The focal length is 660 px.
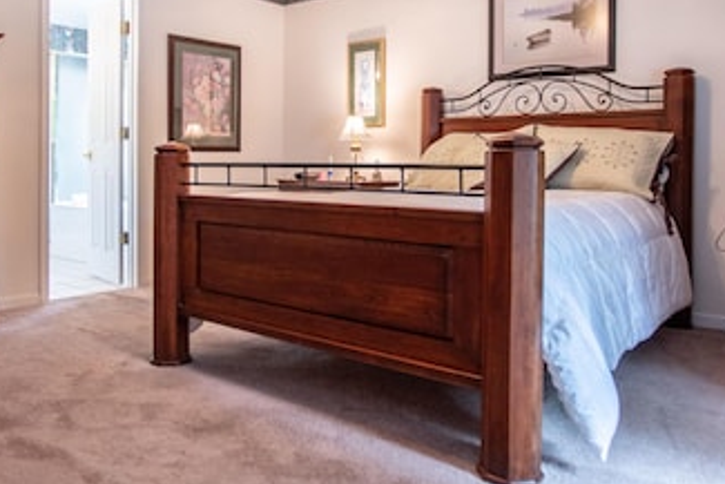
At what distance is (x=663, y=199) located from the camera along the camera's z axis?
3559 millimetres

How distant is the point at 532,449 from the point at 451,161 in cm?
233

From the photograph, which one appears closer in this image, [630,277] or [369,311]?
[369,311]

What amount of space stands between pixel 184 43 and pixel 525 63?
241 cm

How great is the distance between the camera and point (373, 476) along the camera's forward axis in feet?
6.13

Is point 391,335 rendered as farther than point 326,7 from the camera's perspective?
No

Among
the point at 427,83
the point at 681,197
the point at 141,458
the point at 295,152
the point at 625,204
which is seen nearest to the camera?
the point at 141,458

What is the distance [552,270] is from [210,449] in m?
1.14

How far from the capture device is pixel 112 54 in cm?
447

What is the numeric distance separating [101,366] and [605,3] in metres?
3.38

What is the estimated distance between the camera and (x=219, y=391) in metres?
2.50

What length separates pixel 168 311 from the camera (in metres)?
2.80

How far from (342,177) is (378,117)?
21.3 inches

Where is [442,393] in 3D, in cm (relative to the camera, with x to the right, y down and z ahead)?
(29, 55, 252)

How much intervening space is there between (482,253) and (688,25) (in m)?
2.61

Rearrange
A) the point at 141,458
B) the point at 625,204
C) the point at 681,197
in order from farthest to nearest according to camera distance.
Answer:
the point at 681,197, the point at 625,204, the point at 141,458

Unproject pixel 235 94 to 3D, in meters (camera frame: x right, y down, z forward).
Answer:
(-1.01, -1.18, 5.06)

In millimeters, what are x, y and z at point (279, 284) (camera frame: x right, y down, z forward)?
(-308, 148, 2419)

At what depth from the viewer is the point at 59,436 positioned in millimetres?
2061

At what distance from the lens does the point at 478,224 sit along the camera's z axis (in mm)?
1866

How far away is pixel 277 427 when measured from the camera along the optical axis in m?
2.19

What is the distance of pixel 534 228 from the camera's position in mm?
1771

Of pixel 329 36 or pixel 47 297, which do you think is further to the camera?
pixel 329 36
